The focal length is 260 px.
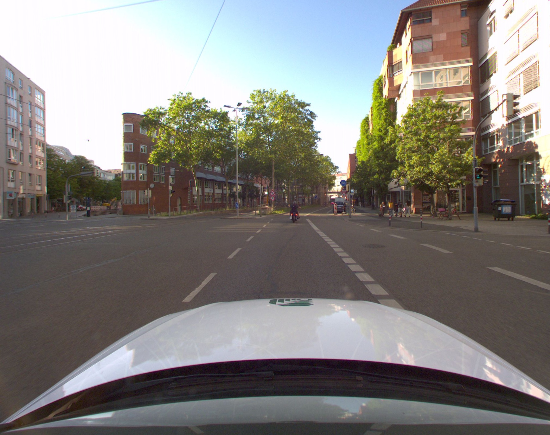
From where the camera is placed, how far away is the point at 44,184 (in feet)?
148

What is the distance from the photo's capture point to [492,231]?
11.9 m

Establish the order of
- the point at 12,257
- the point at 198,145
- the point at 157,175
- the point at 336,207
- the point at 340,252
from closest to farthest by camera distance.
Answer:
the point at 340,252, the point at 12,257, the point at 336,207, the point at 198,145, the point at 157,175

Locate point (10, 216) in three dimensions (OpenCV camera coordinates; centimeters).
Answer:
(-3755, -22, 3941)

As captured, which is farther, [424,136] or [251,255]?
[424,136]

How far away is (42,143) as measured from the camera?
4404cm

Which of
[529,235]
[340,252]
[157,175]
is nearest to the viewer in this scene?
[340,252]

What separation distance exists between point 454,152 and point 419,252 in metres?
19.4

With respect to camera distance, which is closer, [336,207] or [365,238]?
[365,238]

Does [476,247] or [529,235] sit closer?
[476,247]

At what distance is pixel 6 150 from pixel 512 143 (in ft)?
186

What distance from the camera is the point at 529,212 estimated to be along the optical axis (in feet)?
65.7

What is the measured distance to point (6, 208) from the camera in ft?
117

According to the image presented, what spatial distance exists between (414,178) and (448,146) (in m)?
3.48

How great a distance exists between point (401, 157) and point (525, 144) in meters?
9.03

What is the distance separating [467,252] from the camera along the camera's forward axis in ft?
23.2

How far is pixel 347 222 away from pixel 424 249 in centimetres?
1138

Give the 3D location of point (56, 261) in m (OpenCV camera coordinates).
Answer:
(-5.66, 1.10, 7.23)

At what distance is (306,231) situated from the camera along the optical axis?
1341cm

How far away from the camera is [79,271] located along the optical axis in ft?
20.3

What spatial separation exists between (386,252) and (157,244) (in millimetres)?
7740

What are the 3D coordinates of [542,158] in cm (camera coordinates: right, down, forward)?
(1927, -420, 1779)

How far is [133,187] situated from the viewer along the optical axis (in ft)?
154
